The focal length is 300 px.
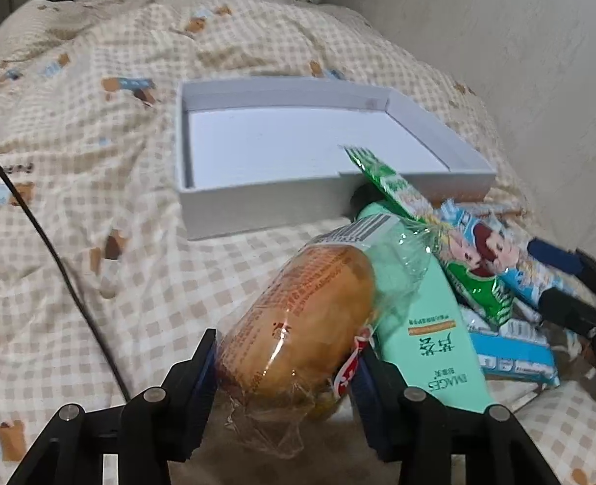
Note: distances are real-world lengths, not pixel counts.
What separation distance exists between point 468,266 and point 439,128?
0.211 metres

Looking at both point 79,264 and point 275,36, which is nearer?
point 79,264

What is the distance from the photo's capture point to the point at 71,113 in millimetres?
251

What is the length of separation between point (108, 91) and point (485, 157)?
500 millimetres

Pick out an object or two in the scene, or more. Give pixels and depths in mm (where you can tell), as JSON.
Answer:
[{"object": "black cable", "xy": [61, 260]}, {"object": "wall", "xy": [536, 49]}, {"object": "wrapped bread bun", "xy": [306, 314], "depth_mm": 83}, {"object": "empty white box", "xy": [262, 211], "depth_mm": 178}]

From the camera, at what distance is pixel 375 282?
0.326ft

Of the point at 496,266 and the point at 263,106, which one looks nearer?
the point at 496,266

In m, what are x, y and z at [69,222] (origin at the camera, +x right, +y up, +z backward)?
(-0.193, 0.020, -0.203)

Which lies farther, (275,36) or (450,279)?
(275,36)

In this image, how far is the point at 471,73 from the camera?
2.055ft

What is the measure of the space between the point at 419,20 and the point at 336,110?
0.773m

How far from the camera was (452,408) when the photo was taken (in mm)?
69

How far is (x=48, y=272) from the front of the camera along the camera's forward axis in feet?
0.561

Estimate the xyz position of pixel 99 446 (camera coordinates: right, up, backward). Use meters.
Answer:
(-0.054, -0.055, -0.054)

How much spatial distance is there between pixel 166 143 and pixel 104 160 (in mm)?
72

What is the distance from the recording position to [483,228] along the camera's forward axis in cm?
17.2

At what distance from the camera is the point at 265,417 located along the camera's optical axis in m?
0.080

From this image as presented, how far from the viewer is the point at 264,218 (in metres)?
0.182
